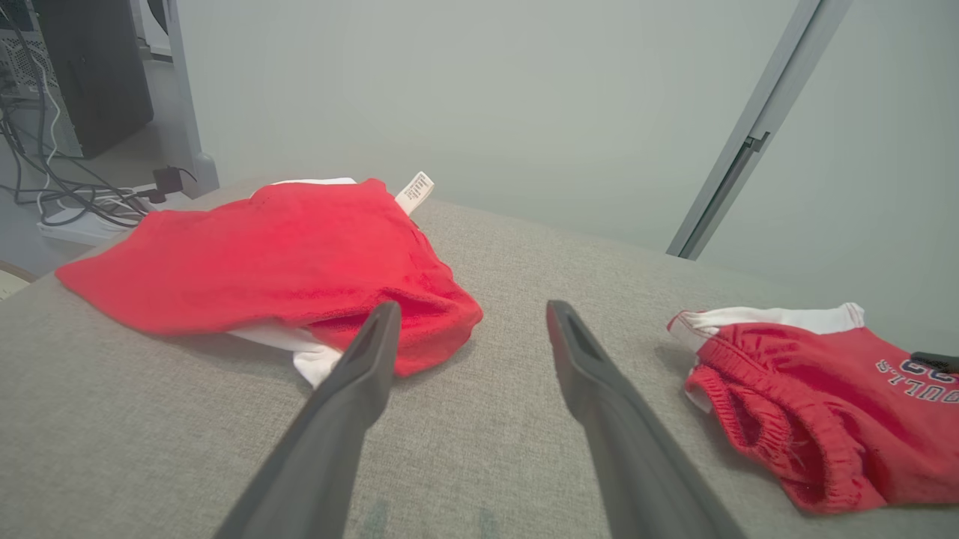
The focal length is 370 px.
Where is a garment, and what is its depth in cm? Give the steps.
Pixel: (261, 254)
Edge pixels: (95, 308), (448, 266)
Apparent span = sqrt((448 - 95)**2 + (308 - 266)**2) = 355 px
Actual span ~ 21.5 cm
Distance = focal length * actual span / apparent span = 370 * 21.5 / 355 = 22.4 cm
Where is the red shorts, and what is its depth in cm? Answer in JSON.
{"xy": [816, 403], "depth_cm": 18.5}
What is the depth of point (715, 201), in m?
0.67
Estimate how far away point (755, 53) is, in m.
0.54
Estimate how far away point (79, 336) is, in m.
0.20
